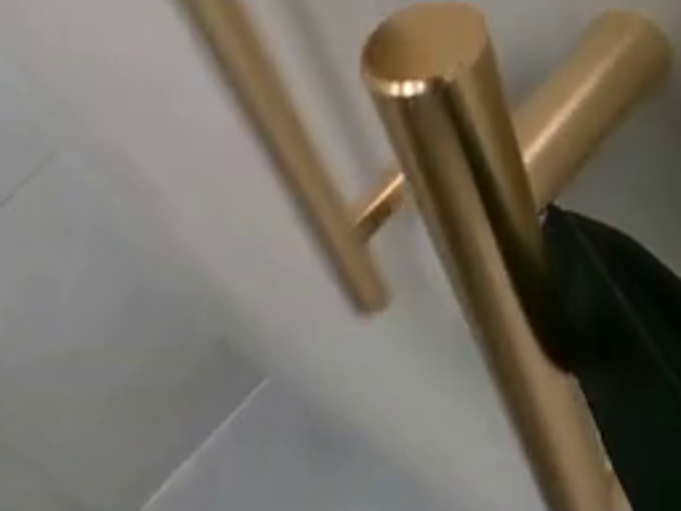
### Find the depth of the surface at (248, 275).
Maybe 55.0 centimeters.

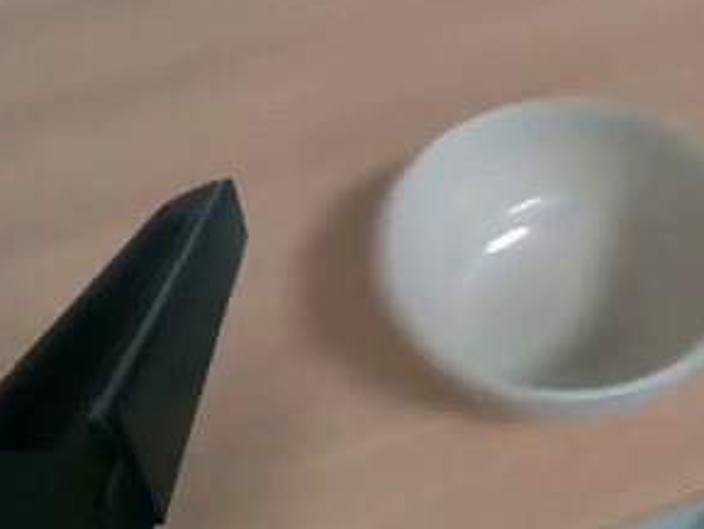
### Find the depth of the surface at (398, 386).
Maybe 33.8 centimeters.

